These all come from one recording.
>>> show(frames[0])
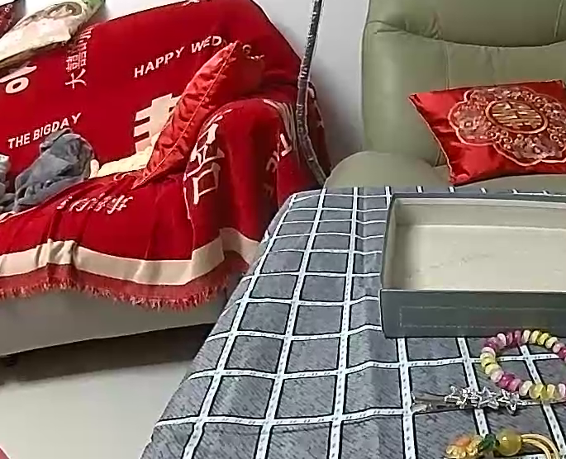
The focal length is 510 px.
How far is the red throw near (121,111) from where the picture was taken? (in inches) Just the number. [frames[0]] 64.4
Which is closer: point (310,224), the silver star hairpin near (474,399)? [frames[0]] silver star hairpin near (474,399)
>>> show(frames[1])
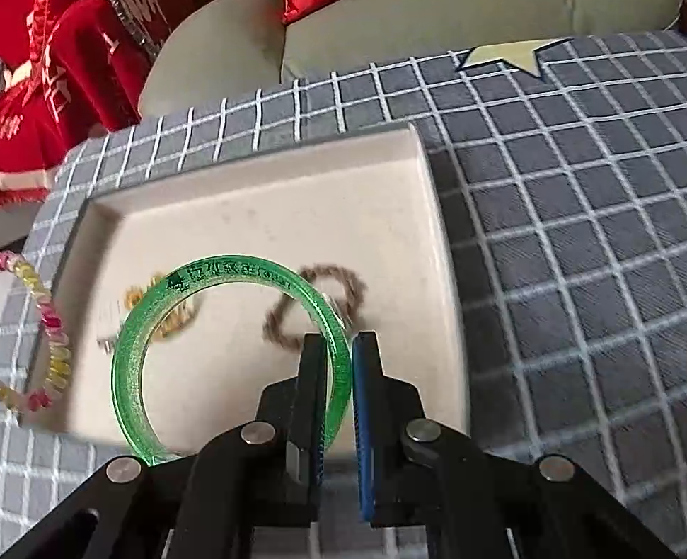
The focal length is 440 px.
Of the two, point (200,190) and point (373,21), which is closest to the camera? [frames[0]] point (200,190)
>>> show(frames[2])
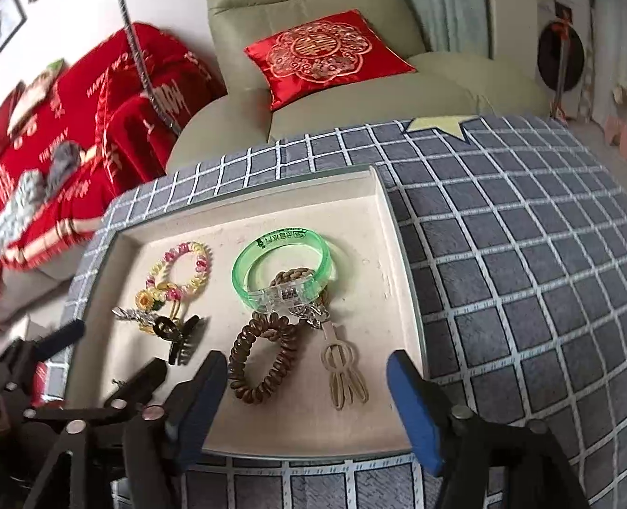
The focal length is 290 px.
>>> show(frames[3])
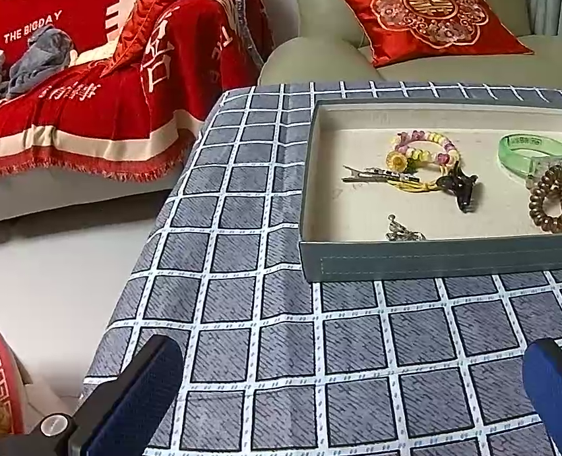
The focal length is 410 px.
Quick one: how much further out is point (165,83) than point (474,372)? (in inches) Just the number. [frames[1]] 15.0
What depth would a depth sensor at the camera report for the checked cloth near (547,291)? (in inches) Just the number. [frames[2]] 6.4
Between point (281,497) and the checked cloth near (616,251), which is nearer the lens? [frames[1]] point (281,497)
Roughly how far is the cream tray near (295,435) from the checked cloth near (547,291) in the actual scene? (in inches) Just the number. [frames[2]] 8.2
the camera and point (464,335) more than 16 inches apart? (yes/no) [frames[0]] no
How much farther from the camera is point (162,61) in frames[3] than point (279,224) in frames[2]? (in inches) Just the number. 23.1
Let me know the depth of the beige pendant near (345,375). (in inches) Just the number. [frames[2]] 6.5
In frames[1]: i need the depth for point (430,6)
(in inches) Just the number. 23.3
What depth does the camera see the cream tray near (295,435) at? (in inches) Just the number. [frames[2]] 5.9
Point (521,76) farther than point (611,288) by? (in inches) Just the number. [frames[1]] 4.4
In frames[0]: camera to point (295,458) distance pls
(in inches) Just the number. 9.5
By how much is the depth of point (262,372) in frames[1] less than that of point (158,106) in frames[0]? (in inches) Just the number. 53.5
